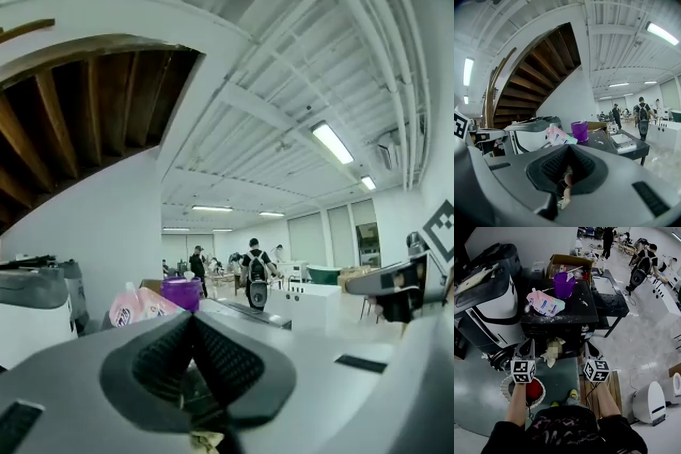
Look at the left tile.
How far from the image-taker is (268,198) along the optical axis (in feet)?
14.276

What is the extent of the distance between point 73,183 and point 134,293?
1558mm

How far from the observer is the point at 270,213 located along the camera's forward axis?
17.295 ft

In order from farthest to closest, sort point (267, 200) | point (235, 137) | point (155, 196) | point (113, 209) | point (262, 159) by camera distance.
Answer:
point (267, 200)
point (262, 159)
point (235, 137)
point (155, 196)
point (113, 209)

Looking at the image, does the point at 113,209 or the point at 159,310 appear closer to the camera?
the point at 159,310

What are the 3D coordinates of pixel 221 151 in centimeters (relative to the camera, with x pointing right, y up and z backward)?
(-4.6, 111.6, -226.5)

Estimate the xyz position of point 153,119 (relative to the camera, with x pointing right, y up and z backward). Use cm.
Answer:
(-71.2, 114.1, -138.2)

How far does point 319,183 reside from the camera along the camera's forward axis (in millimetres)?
3737

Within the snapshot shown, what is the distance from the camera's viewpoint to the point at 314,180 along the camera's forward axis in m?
3.544

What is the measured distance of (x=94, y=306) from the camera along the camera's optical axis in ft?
3.579

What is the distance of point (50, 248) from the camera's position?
2.942 feet

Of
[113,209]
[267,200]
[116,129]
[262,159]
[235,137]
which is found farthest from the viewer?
[267,200]

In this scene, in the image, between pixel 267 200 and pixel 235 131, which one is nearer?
pixel 235 131

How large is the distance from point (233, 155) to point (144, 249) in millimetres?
1879

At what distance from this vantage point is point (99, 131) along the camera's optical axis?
0.977 meters

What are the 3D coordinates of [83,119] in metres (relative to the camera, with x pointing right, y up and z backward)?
(-0.929, 0.771, -0.704)

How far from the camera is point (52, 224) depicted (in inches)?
36.77

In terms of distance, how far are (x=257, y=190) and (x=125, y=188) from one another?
116.15 inches

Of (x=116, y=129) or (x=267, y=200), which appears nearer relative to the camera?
(x=116, y=129)

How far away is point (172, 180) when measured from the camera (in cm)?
275.5

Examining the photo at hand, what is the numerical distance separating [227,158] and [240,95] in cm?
124.4

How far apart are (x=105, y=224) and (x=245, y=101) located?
1.781 m

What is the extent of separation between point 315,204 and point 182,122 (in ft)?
16.135
